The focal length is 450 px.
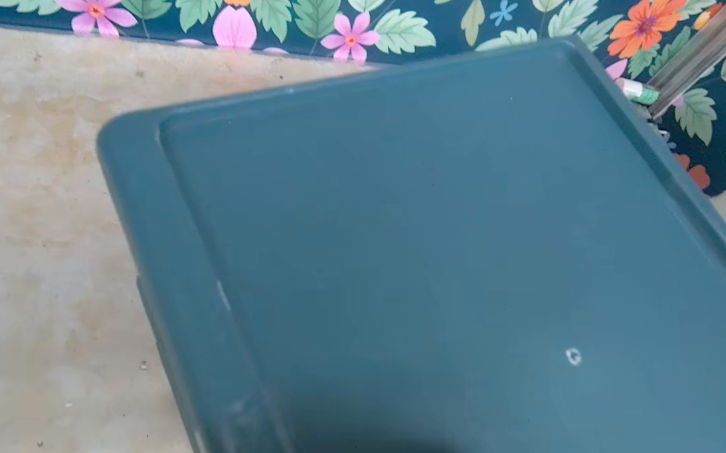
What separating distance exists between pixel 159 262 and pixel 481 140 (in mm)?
104

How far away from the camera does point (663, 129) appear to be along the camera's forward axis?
688 mm

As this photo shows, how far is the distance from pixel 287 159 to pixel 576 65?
128mm

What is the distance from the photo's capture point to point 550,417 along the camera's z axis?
107 mm

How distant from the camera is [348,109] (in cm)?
13.8

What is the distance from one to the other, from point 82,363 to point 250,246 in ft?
0.765

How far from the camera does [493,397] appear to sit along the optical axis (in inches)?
4.13

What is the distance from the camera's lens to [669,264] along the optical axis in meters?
0.146

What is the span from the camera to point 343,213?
12.1 centimetres

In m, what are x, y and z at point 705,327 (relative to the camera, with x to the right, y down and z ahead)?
(0.107, 0.030, 0.137)

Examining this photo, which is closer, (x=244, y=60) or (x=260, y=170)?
(x=260, y=170)

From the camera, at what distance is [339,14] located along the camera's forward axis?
1.572 feet

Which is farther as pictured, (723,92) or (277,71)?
(723,92)

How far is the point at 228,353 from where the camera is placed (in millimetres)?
91

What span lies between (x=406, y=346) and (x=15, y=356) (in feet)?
0.907

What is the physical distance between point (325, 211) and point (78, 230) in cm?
27.1

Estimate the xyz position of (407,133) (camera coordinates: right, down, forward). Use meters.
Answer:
(0.013, -0.026, 0.141)

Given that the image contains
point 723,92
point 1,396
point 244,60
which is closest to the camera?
point 1,396

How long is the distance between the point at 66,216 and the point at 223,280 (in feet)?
0.914

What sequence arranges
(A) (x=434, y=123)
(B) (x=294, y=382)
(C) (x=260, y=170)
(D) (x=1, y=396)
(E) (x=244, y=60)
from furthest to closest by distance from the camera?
(E) (x=244, y=60) → (D) (x=1, y=396) → (A) (x=434, y=123) → (C) (x=260, y=170) → (B) (x=294, y=382)

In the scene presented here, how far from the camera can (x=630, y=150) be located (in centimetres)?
16.8

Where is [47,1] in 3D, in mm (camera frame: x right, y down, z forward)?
(-276, -183, 403)

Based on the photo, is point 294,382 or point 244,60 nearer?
point 294,382
